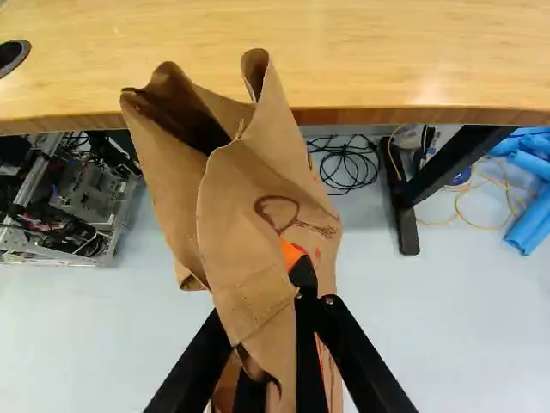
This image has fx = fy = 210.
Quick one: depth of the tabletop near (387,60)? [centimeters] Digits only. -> 21.1
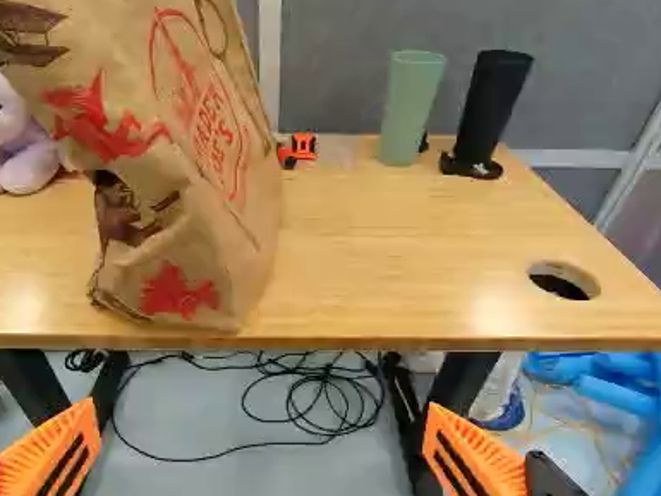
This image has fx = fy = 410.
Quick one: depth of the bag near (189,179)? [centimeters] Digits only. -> 32.0
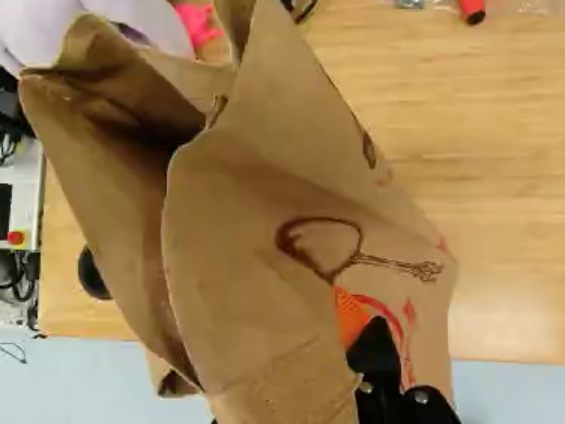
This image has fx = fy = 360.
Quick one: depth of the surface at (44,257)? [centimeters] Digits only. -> 59.1
